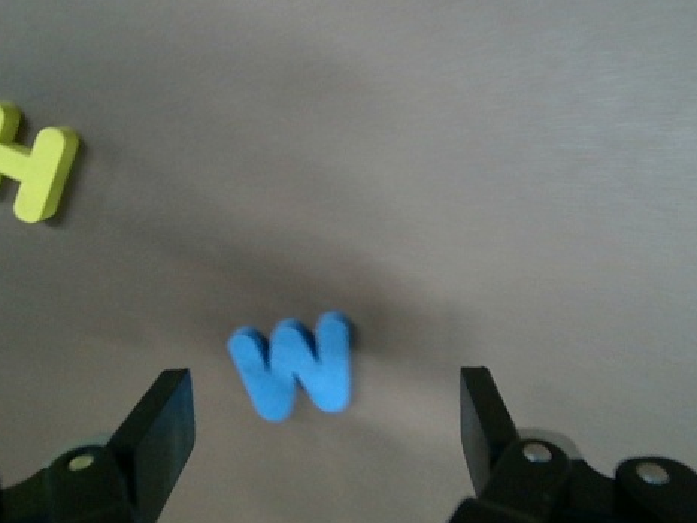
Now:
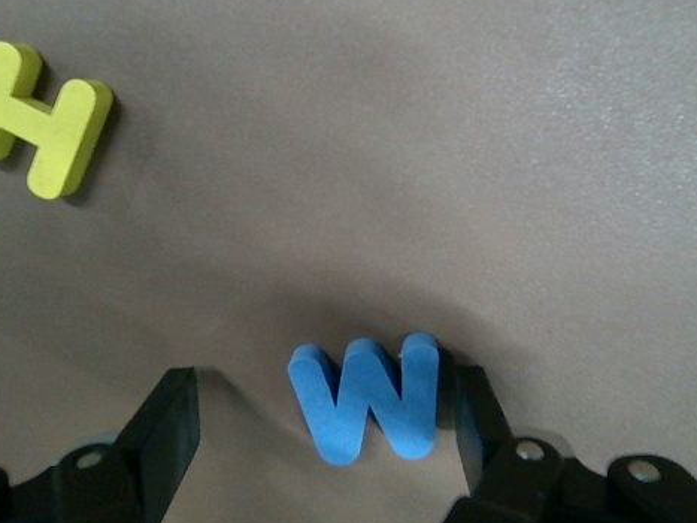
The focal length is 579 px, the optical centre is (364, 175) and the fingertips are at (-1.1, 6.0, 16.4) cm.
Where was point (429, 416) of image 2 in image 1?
[342, 377]
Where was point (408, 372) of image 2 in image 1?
[325, 343]
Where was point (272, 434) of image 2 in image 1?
[216, 398]
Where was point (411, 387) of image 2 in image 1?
[328, 355]
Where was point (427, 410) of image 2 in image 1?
[341, 372]
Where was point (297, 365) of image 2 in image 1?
[236, 343]
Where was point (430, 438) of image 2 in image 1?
[344, 394]
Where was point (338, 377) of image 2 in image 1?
[269, 350]
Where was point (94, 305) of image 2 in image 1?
[71, 306]
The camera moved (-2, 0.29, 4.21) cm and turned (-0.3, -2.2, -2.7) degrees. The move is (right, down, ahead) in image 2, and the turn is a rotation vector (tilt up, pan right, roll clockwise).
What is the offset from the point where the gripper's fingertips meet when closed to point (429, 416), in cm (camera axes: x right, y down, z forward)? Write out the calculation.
Same point in image 1: (342, 377)
Lens distortion: small
Without the rotation = (342, 377) rotated by (0.3, 2.2, 2.7) degrees = (355, 373)
Shift in x = 355 - 429 = -74 px
Pixels from centre = 355 - 364 = -9 px
Depth = (focal length * move right - pixels from centre * move ahead) / shift = (579 * (-2) - (-9) * 4.21) / (-74) = (-1158 - (-37.89)) / (-74) = -1120.11 / (-74) = 15.1 cm
Right of the camera = (x - centre x) * depth / focal length = (429 - 364) * 15.1 / 579 = 1.7 cm
Down from the camera = (y - centre y) * depth / focal length = (416 - 175) * 15.1 / 579 = 6.3 cm
Offset = (right, down, depth) - fingertips = (1.7, 6.3, 15.1) - (-1.1, 6.0, 16.4) = (2.8, 0.3, -1.3) cm
Between the fingers? maybe
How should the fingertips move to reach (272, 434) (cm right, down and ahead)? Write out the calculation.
Same point in image 1: (216, 398)
Lens distortion: small
Without the rotation = (216, 398) rotated by (0.3, 2.2, 2.7) degrees = (230, 386)
Shift in y = 386 - 434 = -48 px
Pixels from centre = 386 - 175 = 211 px
Depth = (focal length * move down - pixels from centre * move ahead) / shift = (579 * 0.29 - 211 * 4.21) / (-48) = (167.91 - 888.31) / (-48) = -720.4 / (-48) = 15.0 cm
Right of the camera = (x - centre x) * depth / focal length = (272 - 364) * 15.0 / 579 = -2.4 cm
Down from the camera = (y - centre y) * depth / focal length = (434 - 175) * 15.0 / 579 = 6.7 cm
Offset = (right, down, depth) - fingertips = (-2.4, 6.7, 15.0) - (-1.1, 6.0, 16.4) = (-1.3, 0.7, -1.4) cm
Between the fingers? yes
